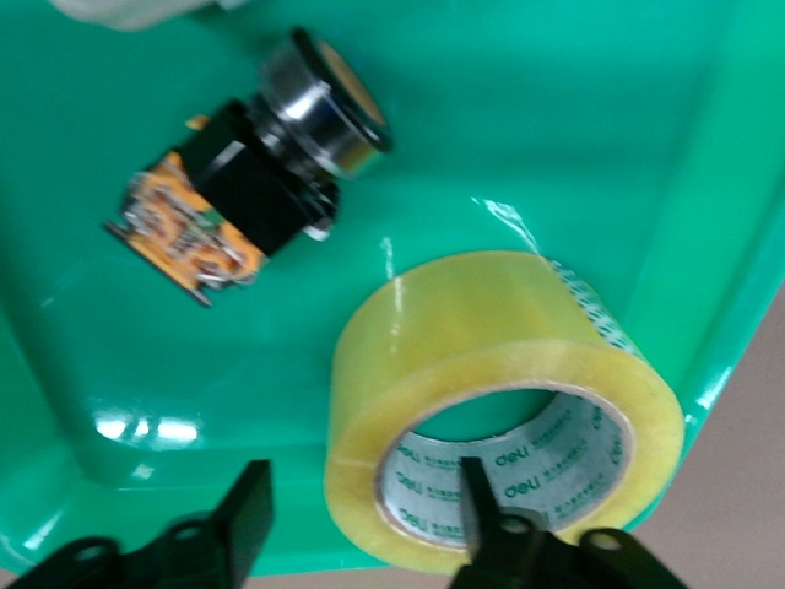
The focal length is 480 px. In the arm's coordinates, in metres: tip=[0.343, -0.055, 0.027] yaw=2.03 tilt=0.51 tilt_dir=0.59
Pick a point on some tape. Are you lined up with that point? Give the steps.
Tape: pixel (483, 324)
Going straight down, the gripper lands at: (366, 479)
Error right in the picture ≈ 0.034 m
Error up in the picture ≈ 0.067 m
Picture right, in the arm's axes = (cos(yaw), sin(yaw)) = (cos(2.03), sin(2.03)) = (-0.443, 0.896)
Picture up, in the arm's axes = (-sin(yaw), cos(yaw)) = (-0.896, -0.443)
Move = error right · picture right + error up · picture up = 0.034 · (-0.443, 0.896) + 0.067 · (-0.896, -0.443) = (-0.075, 0.001) m
New position = tip + move = (0.343, -0.055) + (-0.075, 0.001) = (0.268, -0.054) m
Distance to move = √((-0.075)² + 0.001²) = 0.075 m
Lined up (within 0.02 m)? 0.075 ≥ 0.02, so no
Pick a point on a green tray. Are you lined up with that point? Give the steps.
Green tray: pixel (604, 135)
Going straight down, the gripper lands at: (366, 479)
Error right in the picture ≈ 0.074 m
Error up in the picture ≈ 0.105 m
Picture right, in the arm's axes = (cos(yaw), sin(yaw)) = (cos(2.03), sin(2.03)) = (-0.443, 0.896)
Picture up, in the arm's axes = (-sin(yaw), cos(yaw)) = (-0.896, -0.443)
Move = error right · picture right + error up · picture up = 0.074 · (-0.443, 0.896) + 0.105 · (-0.896, -0.443) = (-0.127, 0.020) m
New position = tip + move = (0.343, -0.055) + (-0.127, 0.020) = (0.216, -0.035) m
Distance to move = √((-0.127)² + 0.020²) = 0.129 m
Lined up (within 0.02 m)? 0.129 ≥ 0.02, so no
